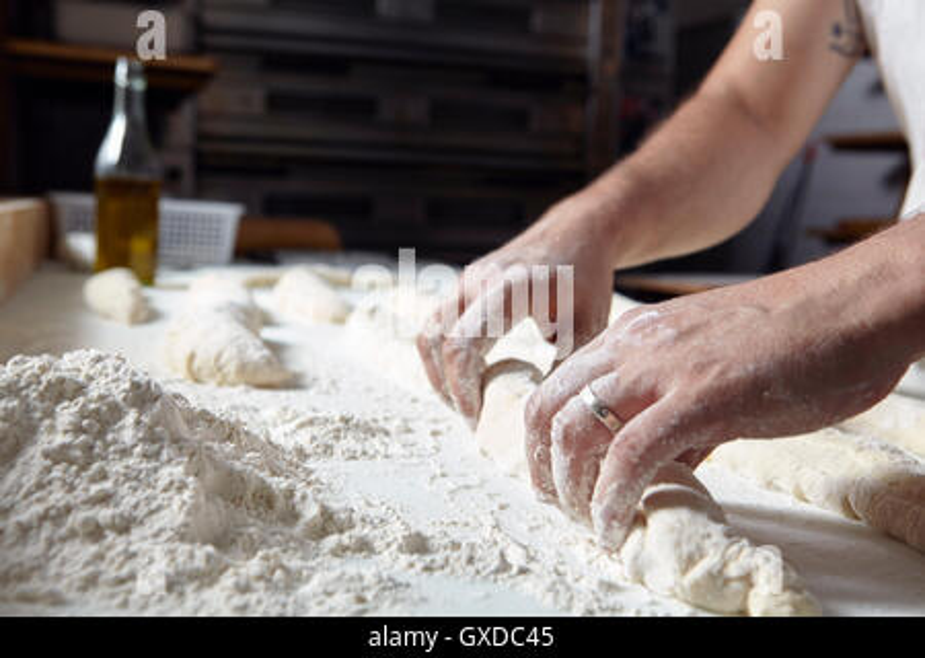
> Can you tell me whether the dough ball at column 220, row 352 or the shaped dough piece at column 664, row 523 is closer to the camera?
shaped dough piece
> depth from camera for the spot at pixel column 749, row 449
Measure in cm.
88.5
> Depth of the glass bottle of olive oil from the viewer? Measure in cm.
147.6
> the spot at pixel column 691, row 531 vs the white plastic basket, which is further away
white plastic basket
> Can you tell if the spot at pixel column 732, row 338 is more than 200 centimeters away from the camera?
no
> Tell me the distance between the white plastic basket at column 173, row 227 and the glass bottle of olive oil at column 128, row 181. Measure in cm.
27.7
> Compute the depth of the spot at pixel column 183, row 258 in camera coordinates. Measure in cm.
176.9
